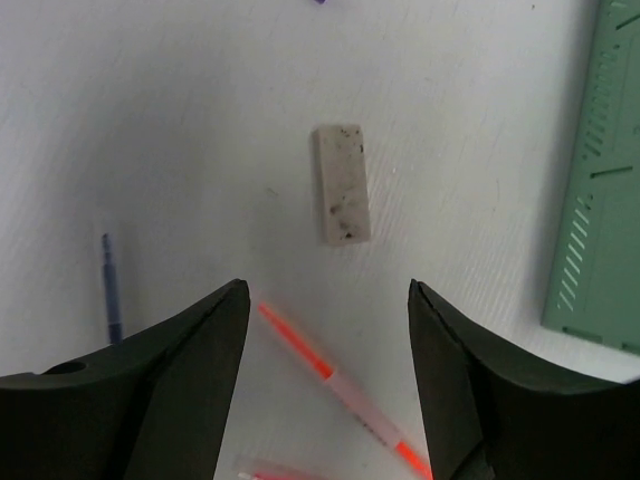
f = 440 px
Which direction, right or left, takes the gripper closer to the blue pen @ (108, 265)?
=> left
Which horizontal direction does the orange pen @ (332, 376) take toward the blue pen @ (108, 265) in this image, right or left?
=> left
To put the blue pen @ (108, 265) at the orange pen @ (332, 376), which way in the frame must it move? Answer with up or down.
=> down
